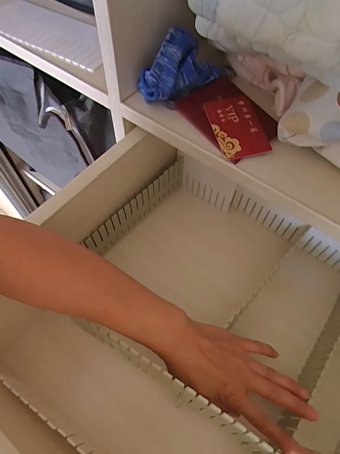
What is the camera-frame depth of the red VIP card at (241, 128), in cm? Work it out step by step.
Edges: (225, 98), (249, 157)
True size parallel to the image plane ≈ 7.2 cm
Apparent size = sqrt((249 - 225)^2 + (157 - 98)^2) = 64 px
Focal length ≈ 300 px
Distance = focal length * true size / apparent size = 300 * 7.2 / 64 = 33.8 cm
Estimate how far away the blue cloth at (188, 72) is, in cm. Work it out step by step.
Edges: (144, 99), (198, 45)
True size parallel to the image plane ≈ 9.3 cm
Apparent size = sqrt((198 - 144)^2 + (99 - 45)^2) = 76 px
Distance = focal length * true size / apparent size = 300 * 9.3 / 76 = 36.7 cm
